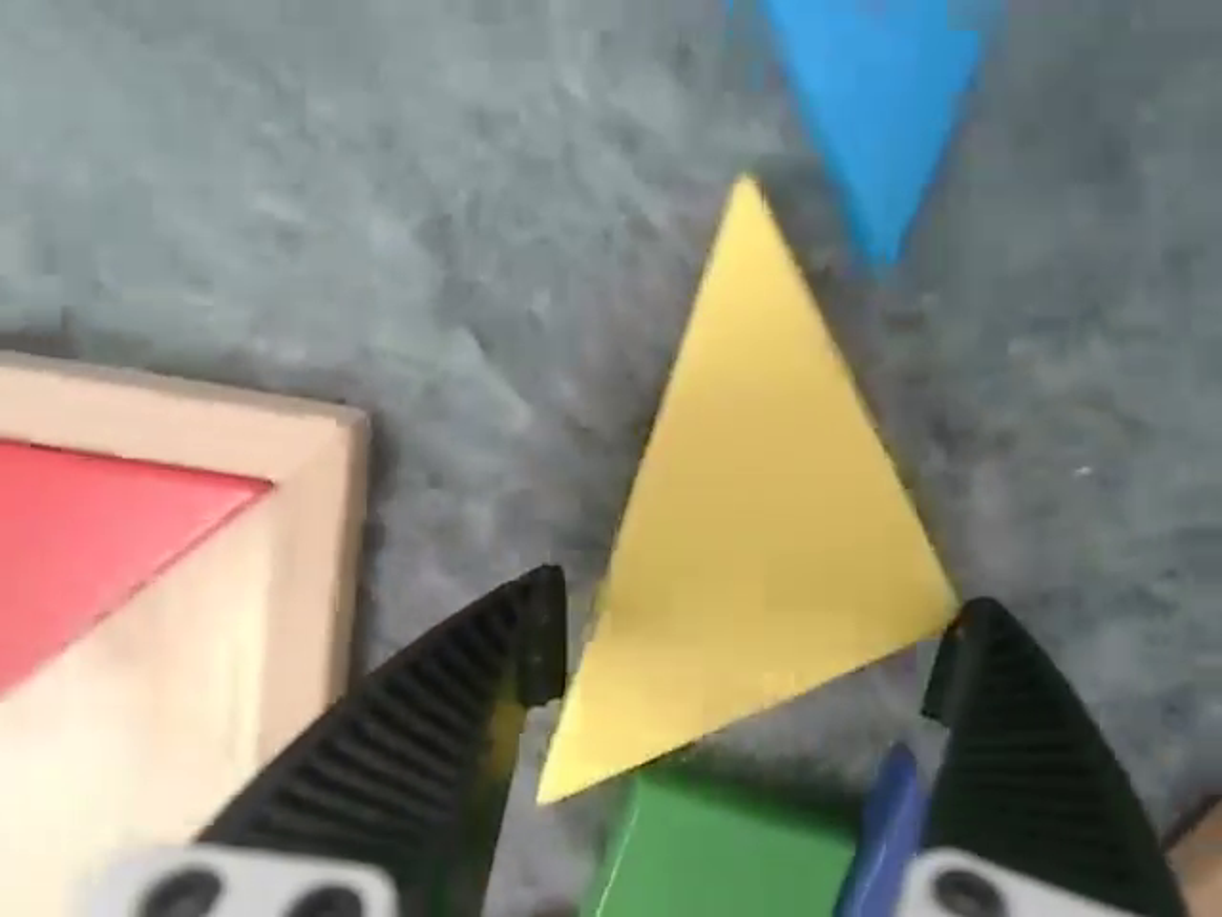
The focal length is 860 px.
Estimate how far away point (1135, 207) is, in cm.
12.4
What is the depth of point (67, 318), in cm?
13.1
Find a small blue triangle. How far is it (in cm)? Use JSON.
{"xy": [881, 67], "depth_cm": 11.5}
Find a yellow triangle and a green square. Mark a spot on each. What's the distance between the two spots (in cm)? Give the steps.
Yellow triangle: at (774, 564), depth ~ 12.8 cm
Green square: at (697, 851), depth ~ 13.6 cm
Gap across the image ~ 4.7 cm
Depth gap = 13.6 - 12.8 = 0.8 cm
Total distance = sqrt(gap across the image**2 + depth gap**2) = sqrt(4.7**2 + 0.8**2) = 4.8 cm
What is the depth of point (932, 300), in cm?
12.7
